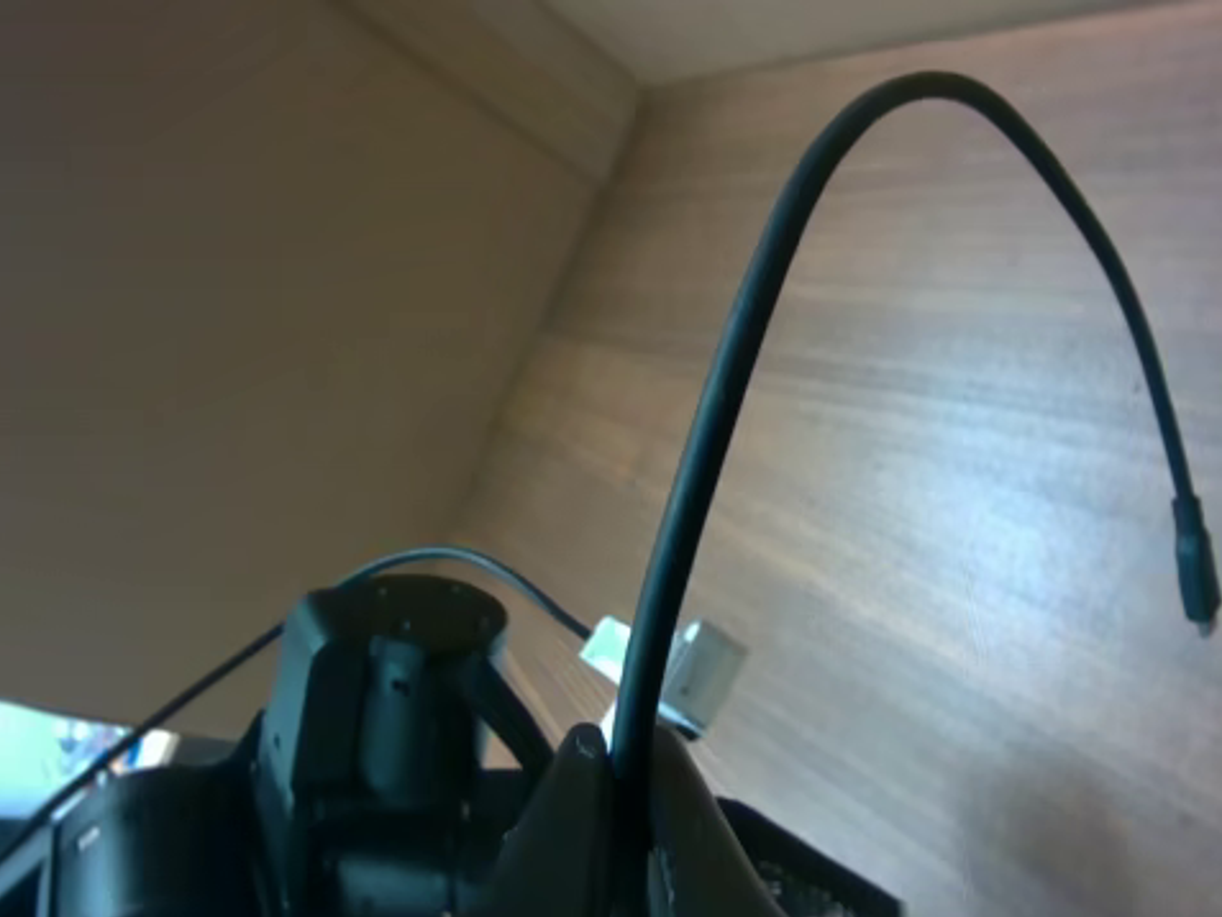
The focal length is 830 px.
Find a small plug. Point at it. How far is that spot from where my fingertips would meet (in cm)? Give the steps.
Where the fingertips would meet: at (625, 764), depth ≈ 9.5 cm
Small plug: at (1195, 559), depth ≈ 35.1 cm
Forward = object depth - fingertip depth = 35.1 - 9.5 = 25.6 cm
Right of the fingertips ≈ 24.2 cm
Down from the fingertips ≈ 0.8 cm
Total distance = √(forward² + right² + down²) = √(25.6² + 24.2² + 0.8²) = 35.2 cm
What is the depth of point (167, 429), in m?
0.73
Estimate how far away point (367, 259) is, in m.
0.77
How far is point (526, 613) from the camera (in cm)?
73.0
